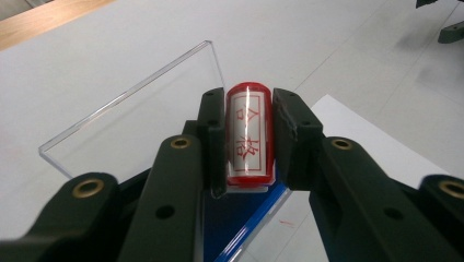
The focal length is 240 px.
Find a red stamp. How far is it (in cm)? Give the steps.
Position in the image: (250, 133)
Edges: (250, 82), (250, 187)
Apparent size = 187 - 82 = 105 px
Actual size ≈ 4.7 cm
Depth = focal length * actual size / apparent size = 240 * 4.7 / 105 = 10.7 cm
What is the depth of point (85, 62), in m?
0.288
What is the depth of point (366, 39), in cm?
34.6
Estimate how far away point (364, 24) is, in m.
0.366
